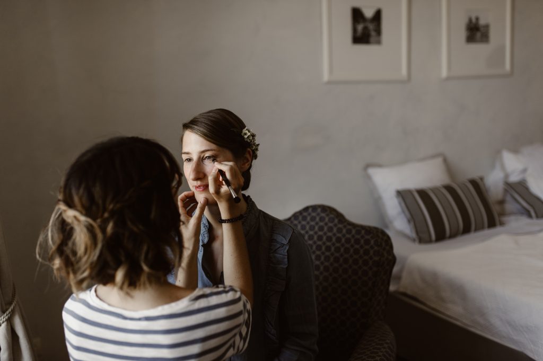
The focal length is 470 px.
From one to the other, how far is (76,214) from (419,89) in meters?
2.60

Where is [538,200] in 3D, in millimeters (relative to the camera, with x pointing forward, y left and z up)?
(3004, -1711, -126)

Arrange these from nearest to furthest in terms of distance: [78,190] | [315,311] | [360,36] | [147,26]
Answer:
[78,190], [315,311], [147,26], [360,36]

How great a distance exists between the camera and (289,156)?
262cm

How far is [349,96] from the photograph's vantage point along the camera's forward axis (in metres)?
2.77

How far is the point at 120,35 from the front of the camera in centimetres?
218

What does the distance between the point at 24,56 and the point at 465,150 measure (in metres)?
2.73

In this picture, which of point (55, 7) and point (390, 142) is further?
point (390, 142)

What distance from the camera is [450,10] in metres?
3.04

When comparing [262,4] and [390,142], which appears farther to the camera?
[390,142]

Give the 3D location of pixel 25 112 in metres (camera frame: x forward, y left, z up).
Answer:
(2.06, 1.08, 0.30)

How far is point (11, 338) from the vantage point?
154 cm

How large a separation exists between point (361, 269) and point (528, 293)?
0.68 meters

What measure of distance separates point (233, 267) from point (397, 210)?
1.92 metres

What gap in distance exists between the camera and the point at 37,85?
2.06 m

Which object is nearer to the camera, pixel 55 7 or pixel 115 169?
pixel 115 169

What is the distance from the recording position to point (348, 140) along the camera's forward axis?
2.81 metres

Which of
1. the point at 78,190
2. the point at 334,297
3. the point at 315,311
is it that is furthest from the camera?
the point at 334,297

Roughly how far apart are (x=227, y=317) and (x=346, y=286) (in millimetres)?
1001

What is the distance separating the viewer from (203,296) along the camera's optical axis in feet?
3.04

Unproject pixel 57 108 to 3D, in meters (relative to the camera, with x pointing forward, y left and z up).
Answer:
(2.11, 0.96, 0.32)

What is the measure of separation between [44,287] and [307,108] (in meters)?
1.62

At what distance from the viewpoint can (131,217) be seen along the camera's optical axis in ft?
2.83
